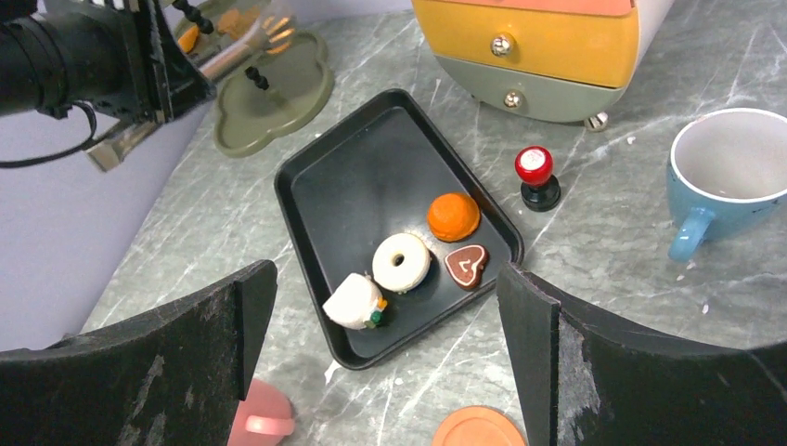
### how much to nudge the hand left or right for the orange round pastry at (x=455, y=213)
67 millimeters to the right

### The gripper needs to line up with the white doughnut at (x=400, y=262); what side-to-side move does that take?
5 millimeters to the right

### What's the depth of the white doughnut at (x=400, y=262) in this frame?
468 millimeters

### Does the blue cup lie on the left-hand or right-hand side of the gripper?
Right

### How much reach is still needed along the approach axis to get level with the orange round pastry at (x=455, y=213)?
220 millimeters

